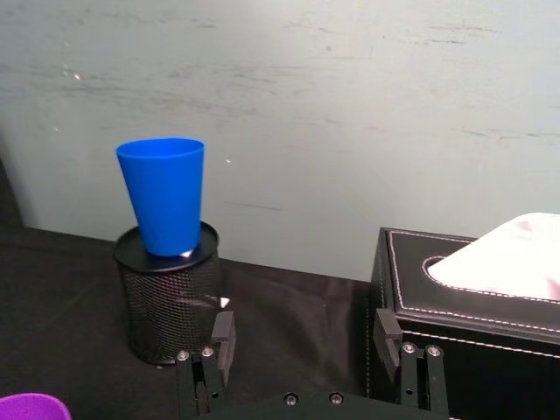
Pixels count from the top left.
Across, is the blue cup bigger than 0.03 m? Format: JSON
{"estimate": true}
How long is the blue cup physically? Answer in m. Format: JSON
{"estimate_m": 0.095}
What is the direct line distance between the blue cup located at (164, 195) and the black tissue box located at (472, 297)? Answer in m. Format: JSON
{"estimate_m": 0.228}
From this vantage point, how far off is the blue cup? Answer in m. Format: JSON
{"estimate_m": 0.240}
